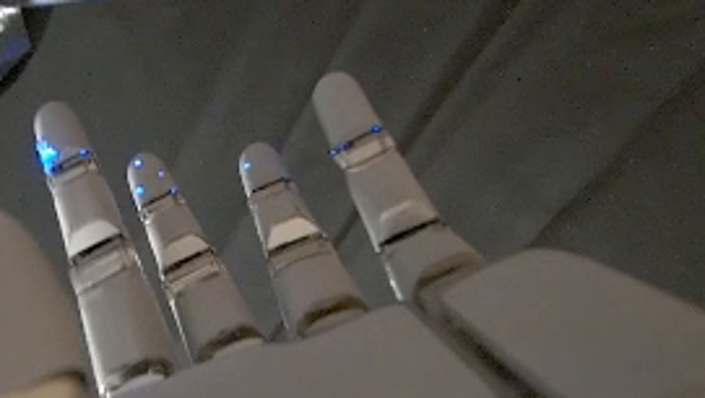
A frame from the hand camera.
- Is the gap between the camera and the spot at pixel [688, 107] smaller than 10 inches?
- no
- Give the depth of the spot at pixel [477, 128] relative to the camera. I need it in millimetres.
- approx. 481 millimetres
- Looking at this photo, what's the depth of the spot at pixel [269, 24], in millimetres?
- approx. 519 millimetres
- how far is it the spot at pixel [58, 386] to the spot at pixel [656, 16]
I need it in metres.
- approx. 0.472 metres
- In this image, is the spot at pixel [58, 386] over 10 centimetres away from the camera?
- no
